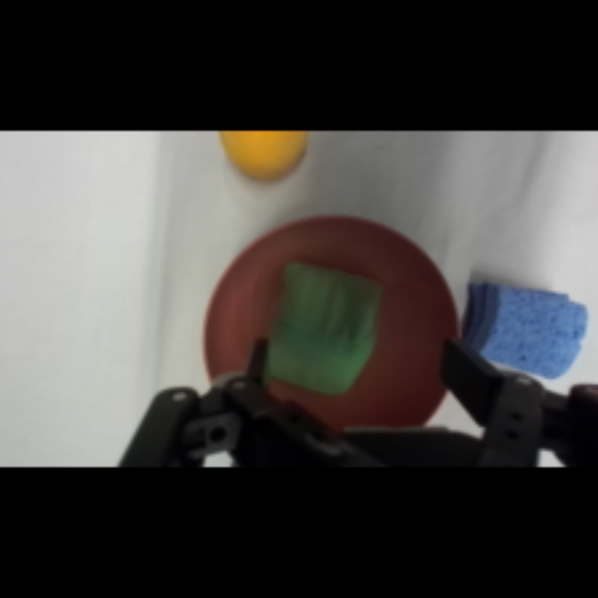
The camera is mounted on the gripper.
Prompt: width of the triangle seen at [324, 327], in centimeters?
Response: Something like 8 centimeters.

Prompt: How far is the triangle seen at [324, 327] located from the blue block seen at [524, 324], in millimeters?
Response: roughly 147 millimeters

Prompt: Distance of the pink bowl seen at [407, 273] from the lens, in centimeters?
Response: That's 24 centimeters.

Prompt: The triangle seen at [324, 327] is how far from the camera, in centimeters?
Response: I'd estimate 25 centimeters.

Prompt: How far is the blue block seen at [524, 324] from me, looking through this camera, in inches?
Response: 9 inches, roughly.

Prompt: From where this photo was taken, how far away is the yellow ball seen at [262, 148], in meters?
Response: It's 0.21 meters away.

